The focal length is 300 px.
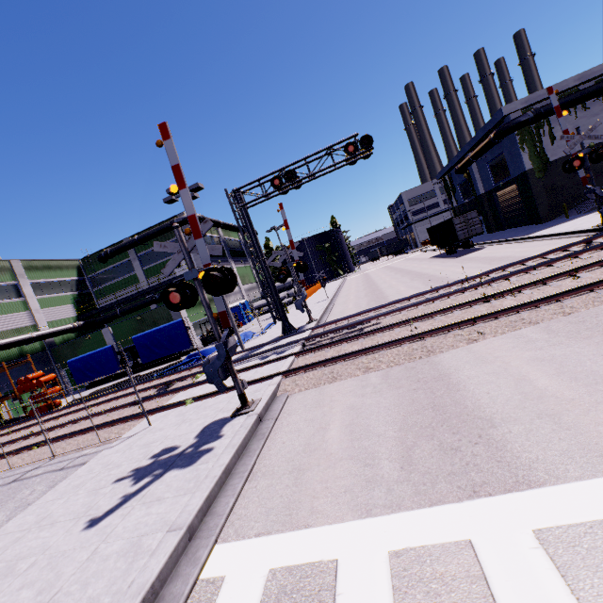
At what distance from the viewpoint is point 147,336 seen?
1991cm

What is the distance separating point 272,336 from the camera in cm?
1886

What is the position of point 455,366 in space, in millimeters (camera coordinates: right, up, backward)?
(3445, -1464, -6742)

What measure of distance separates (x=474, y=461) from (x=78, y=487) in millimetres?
8357

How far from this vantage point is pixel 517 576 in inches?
102

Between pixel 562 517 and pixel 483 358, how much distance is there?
4.12 m

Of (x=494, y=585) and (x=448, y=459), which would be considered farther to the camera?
(x=448, y=459)

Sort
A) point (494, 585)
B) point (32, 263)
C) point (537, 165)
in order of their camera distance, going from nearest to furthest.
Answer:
point (494, 585)
point (537, 165)
point (32, 263)

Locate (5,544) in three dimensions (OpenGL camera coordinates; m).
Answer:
(-5.59, -4.57, -5.68)

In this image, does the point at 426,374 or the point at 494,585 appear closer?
the point at 494,585

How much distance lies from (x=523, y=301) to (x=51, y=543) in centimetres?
1241

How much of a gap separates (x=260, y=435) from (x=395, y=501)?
3.63m

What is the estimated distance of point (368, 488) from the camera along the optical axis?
416cm

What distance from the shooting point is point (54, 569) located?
14.6ft

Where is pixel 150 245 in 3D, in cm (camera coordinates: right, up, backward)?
(-1854, 687, -3697)

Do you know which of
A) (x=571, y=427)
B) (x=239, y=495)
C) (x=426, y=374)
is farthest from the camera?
(x=426, y=374)

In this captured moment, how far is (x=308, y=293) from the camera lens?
42.7 meters

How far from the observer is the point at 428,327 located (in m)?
9.90

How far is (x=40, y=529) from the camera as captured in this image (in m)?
5.73

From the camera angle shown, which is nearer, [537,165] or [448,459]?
[448,459]

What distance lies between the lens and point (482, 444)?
420 centimetres

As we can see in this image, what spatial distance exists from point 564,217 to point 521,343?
2709 cm

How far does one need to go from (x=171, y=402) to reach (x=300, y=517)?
9.15 meters
